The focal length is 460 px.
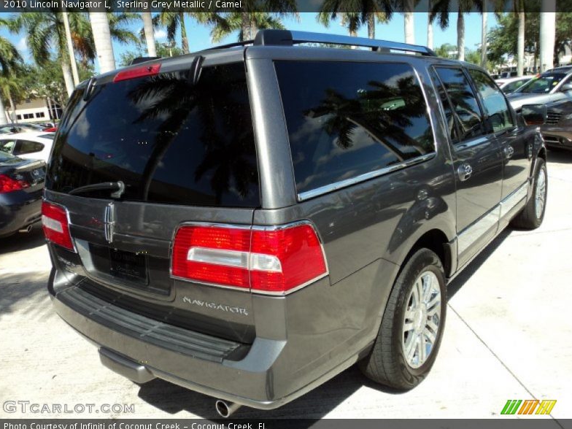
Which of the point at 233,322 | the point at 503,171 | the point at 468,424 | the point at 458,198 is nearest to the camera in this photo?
the point at 233,322

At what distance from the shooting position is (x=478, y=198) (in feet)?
11.2

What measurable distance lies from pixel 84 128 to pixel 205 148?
1.02 metres

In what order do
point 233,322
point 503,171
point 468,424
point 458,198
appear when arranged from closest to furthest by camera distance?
point 233,322 < point 468,424 < point 458,198 < point 503,171

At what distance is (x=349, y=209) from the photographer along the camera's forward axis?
210cm

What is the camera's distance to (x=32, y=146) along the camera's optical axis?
10320mm

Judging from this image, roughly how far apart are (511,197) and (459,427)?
97.7 inches

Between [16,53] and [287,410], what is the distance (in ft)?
139

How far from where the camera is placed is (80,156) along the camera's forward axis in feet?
8.42

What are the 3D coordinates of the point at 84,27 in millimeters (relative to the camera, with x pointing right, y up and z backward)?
(-11869, 11007, -27167)

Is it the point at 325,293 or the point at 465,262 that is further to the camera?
the point at 465,262

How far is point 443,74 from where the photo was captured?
3310 mm

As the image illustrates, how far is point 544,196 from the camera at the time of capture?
5.44 m

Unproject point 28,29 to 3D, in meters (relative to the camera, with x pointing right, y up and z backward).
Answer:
(-14.80, 10.64, -26.56)

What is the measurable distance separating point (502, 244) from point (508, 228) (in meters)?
0.58

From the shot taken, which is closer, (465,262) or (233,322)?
(233,322)

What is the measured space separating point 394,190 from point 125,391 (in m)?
2.10

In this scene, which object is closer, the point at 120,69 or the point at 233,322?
the point at 233,322

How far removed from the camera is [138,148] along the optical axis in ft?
7.25

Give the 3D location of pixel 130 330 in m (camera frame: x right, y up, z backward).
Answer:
(-0.75, -0.56, -2.23)

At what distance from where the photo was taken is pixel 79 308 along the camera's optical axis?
2527 millimetres

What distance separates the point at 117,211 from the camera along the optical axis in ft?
7.26

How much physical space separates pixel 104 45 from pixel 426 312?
1005 centimetres
